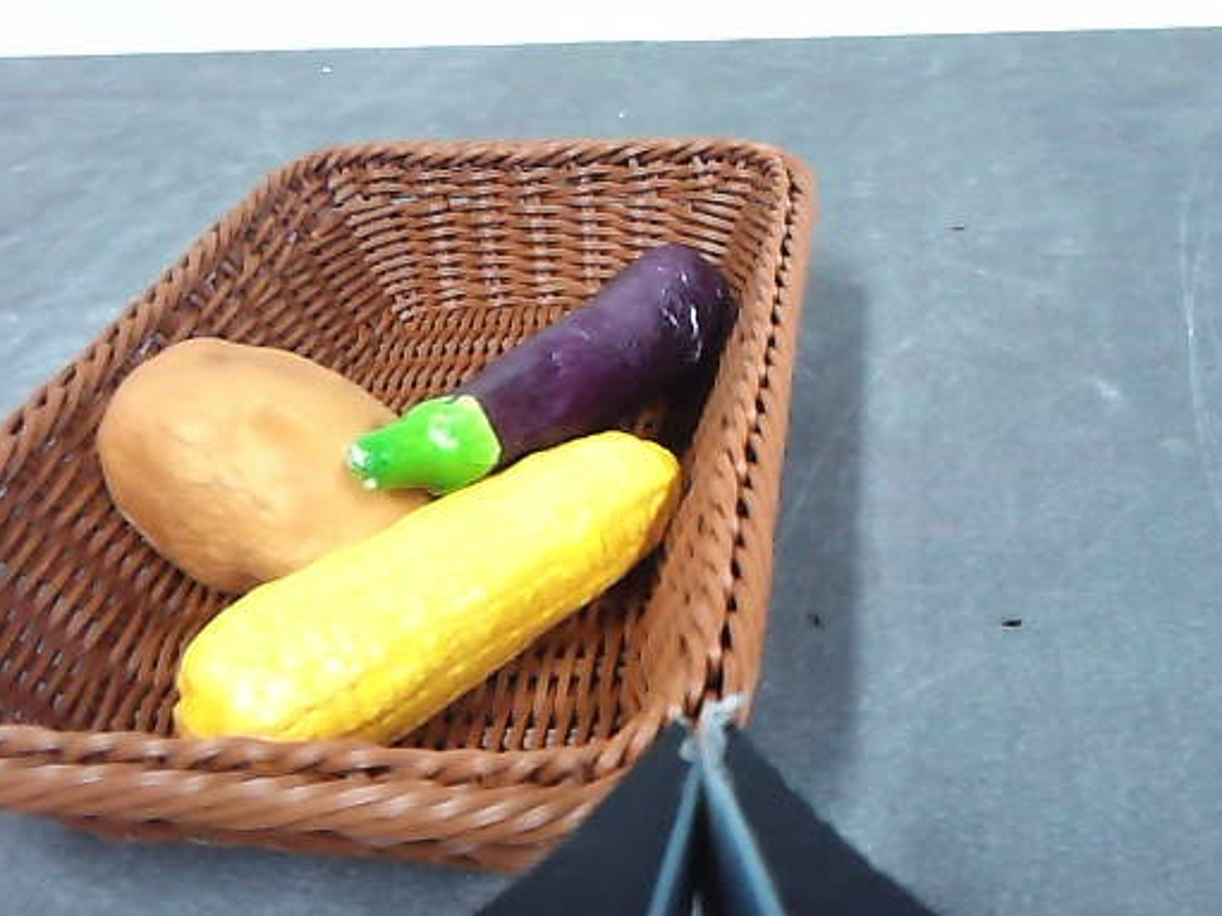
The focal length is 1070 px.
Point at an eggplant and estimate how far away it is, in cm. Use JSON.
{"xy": [661, 316], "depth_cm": 31.4}
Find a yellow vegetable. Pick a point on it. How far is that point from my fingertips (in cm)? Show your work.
Where the fingertips would meet: at (713, 742), depth ≈ 13.4 cm
Yellow vegetable: at (352, 646), depth ≈ 21.8 cm
Forward = object depth - fingertip depth = 21.8 - 13.4 = 8.4 cm
Right of the fingertips ≈ -7.3 cm
Down from the fingertips ≈ -0.3 cm
Straight-line distance = sqrt(forward^2 + right^2 + down^2) = sqrt(8.4^2 + (-7.3)^2 + (-0.3)^2) = 11.1 cm
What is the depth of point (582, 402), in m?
0.284
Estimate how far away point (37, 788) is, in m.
0.181
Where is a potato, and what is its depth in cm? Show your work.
Location: (225, 436)
Edges: (120, 510), (367, 395)
Apparent size = sqrt((367 - 120)^2 + (510 - 395)^2) = 272 px
True size ≈ 6.6 cm
Distance = focal length * true size / apparent size = 1070 * 6.6 / 272 = 26.0 cm
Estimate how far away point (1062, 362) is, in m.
0.378
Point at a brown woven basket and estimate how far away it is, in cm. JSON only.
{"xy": [390, 261], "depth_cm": 39.9}
